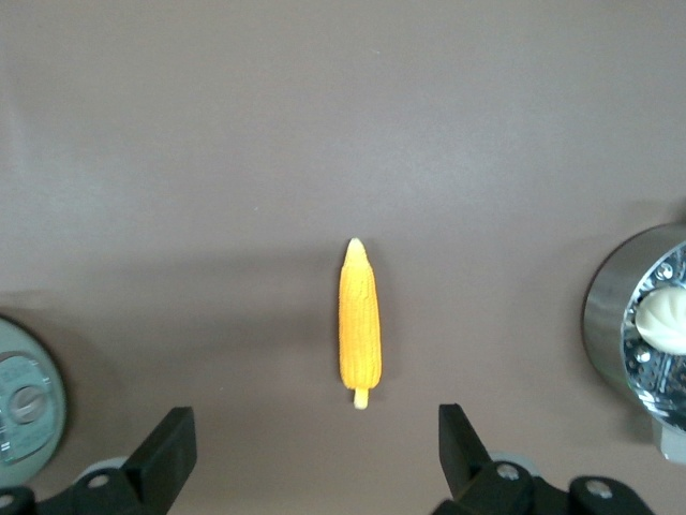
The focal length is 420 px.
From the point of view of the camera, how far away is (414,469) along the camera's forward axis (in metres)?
0.547

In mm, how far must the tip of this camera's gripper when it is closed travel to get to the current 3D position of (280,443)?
436

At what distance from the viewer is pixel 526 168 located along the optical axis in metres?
0.491

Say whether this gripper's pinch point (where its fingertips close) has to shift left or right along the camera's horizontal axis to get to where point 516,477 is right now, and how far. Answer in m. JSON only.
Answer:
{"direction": "right", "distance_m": 0.052}

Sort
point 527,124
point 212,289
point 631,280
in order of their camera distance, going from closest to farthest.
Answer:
point 631,280, point 527,124, point 212,289

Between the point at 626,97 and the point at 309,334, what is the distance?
0.470 m

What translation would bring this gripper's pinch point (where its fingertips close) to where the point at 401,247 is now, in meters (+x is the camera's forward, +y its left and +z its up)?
(0.347, -0.079, 0.074)

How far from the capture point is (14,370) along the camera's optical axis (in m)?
0.468

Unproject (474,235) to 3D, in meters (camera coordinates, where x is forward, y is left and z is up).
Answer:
(0.504, -0.156, 0.029)

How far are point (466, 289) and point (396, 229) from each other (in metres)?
0.115

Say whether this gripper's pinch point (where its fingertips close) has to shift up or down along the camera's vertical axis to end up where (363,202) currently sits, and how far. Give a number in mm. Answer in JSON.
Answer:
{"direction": "up", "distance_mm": 129}

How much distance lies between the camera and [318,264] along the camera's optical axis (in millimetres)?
518

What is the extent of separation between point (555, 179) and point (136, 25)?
53.2 centimetres

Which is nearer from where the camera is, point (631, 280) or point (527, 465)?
point (631, 280)

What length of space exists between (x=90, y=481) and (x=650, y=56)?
24.41 inches

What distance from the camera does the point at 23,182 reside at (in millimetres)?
519

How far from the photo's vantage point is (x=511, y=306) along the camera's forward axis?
0.514 m

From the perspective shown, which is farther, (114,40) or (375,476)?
(375,476)

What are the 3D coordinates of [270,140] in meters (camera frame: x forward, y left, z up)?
(0.500, 0.091, 0.144)

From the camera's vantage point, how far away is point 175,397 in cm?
54.8

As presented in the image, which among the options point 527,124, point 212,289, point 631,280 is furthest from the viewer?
point 212,289

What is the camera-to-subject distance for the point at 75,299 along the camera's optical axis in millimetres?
536

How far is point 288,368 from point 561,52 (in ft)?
1.645

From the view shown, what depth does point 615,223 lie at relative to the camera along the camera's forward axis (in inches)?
19.48

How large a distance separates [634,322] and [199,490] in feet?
1.981

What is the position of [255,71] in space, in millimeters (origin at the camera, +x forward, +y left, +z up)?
(490, 107, 223)

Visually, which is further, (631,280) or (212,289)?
(212,289)
